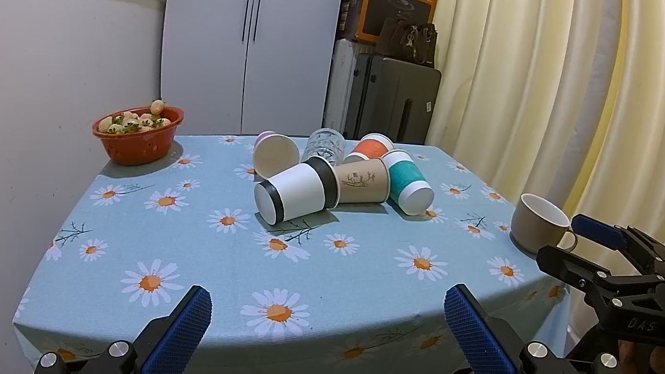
Query: After turning this image a quarter turn counterclockwise, is the beige mug below or above the brown paper cup at (364,182)? Format: JSON
Result: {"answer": "above"}
Query: In the camera view, does sliding the beige mug toward the brown paper cup at (364,182) mean moving it left or right? Format: JSON
Result: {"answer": "left"}
